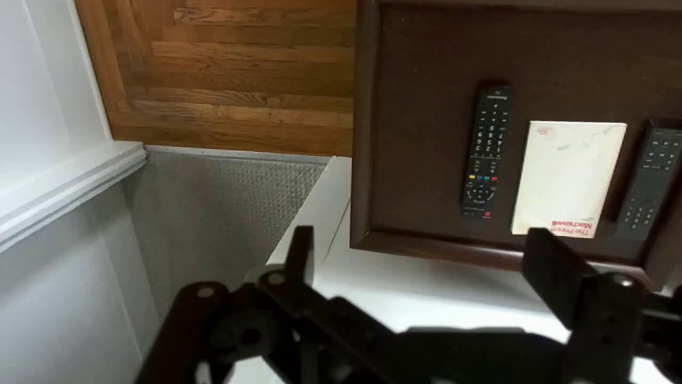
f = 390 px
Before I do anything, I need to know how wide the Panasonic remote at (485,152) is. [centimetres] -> 5
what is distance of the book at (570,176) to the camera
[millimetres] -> 580
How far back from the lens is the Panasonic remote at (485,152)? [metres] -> 0.57
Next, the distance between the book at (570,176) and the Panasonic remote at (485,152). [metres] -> 0.13
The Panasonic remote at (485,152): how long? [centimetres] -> 21
